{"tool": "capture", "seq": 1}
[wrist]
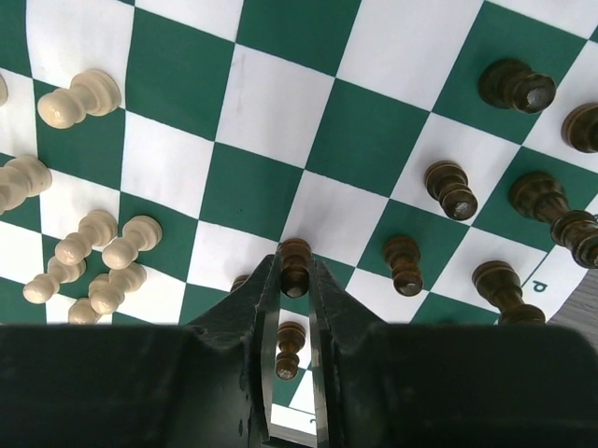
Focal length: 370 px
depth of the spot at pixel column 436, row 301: 173 millimeters
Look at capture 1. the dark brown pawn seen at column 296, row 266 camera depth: 146 millimeters
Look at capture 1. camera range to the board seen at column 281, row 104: 136 millimeters
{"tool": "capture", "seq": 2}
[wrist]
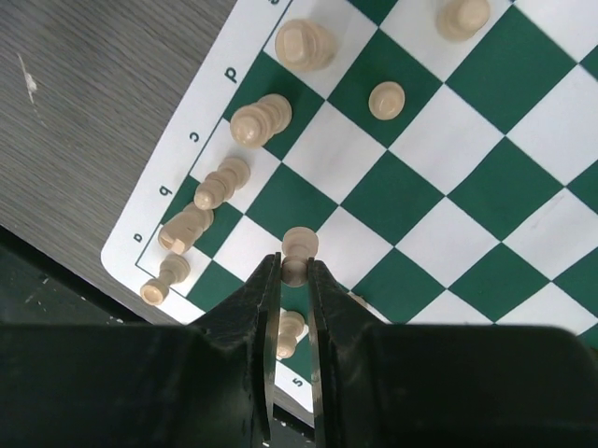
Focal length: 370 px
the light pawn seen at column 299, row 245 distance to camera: 157 millimeters
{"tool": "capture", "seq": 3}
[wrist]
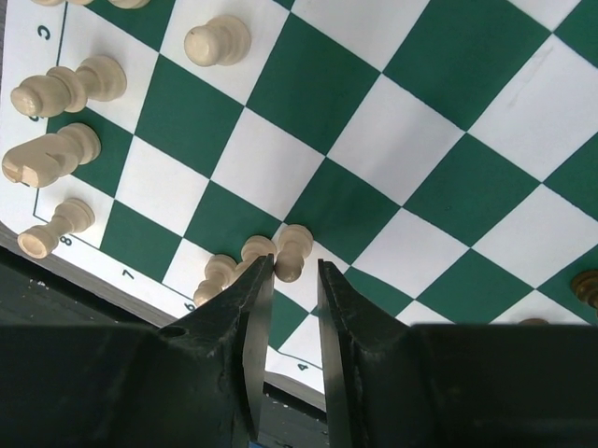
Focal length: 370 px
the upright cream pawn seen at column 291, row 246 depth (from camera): 153 millimeters
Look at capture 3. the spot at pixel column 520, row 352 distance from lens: 32 millimeters
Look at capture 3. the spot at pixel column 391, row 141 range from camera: 138 millimeters
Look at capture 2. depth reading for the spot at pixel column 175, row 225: 175 millimeters
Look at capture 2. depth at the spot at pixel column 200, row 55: 171 millimeters
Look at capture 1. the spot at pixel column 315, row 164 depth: 146 millimeters
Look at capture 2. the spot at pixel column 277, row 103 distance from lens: 162 millimeters
